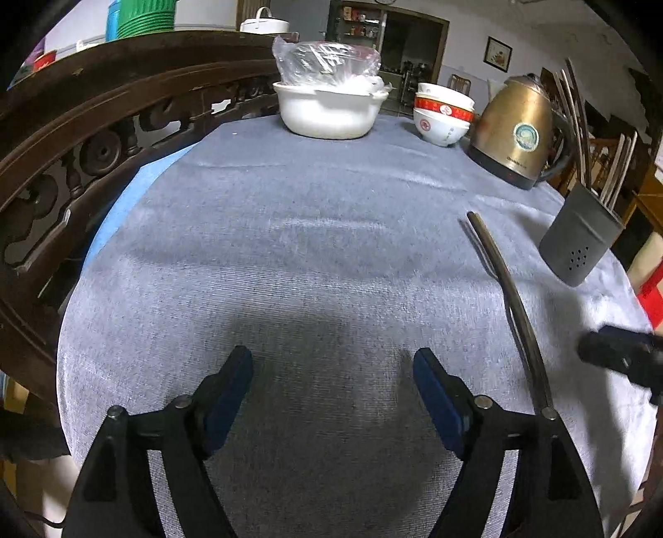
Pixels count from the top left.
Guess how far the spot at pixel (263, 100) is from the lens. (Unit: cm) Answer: Its depth is about 51.0cm.
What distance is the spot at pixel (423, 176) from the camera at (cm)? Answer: Approximately 27.9cm.
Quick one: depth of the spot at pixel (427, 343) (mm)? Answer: It's roughly 132mm from the lens.
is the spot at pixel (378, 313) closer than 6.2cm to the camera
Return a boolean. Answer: false
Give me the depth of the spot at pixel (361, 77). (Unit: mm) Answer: The depth is 259mm.
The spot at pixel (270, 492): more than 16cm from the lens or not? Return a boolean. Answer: false
